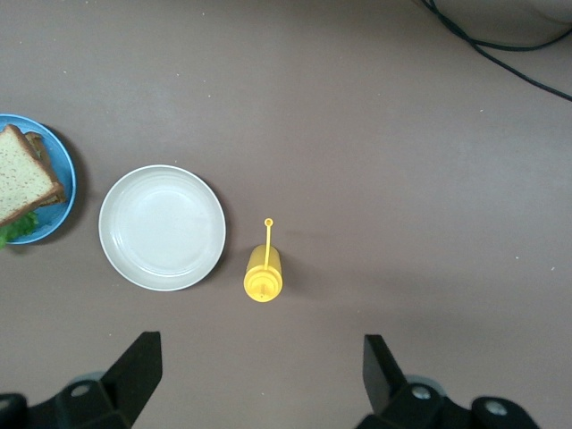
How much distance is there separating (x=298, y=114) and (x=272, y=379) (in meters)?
0.446

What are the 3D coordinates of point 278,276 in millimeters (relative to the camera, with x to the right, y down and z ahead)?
(-12, 76, 431)

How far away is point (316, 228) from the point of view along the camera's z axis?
564 mm

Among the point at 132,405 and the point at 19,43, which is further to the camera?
the point at 19,43

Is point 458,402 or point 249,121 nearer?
point 249,121

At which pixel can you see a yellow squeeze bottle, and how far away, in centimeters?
[263,275], 41.9 centimeters

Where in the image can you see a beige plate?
[162, 227]

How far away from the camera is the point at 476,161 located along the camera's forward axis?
1.820 feet

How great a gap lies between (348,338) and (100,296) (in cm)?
42.2

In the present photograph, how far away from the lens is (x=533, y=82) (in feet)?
1.772

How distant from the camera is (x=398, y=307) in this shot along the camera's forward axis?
1.902 ft

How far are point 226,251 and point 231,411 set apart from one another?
28.5cm

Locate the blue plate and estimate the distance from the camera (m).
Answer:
(55, 207), 0.549 m

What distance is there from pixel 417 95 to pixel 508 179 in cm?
20.2

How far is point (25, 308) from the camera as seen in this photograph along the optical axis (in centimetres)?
57.6

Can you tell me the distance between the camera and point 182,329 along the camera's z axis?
0.582 m

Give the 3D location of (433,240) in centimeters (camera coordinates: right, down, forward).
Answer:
(23.8, 4.1, 56.8)

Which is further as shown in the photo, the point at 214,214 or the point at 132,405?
the point at 214,214

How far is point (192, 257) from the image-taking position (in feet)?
1.844

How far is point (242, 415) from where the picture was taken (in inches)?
23.60
